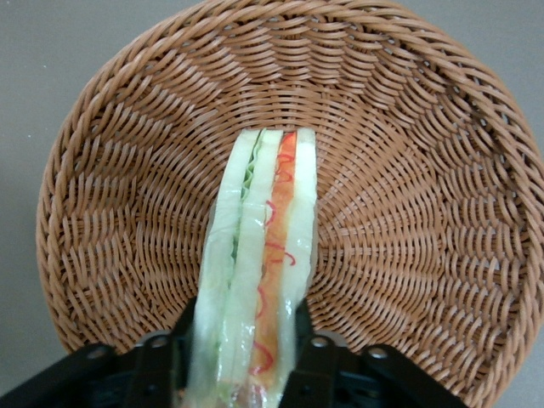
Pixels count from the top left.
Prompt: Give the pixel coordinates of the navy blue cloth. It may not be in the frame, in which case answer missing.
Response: missing

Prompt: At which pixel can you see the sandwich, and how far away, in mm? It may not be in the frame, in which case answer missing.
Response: (260, 280), 146 mm

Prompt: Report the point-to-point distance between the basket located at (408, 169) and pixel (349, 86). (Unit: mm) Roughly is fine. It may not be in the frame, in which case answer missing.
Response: 66

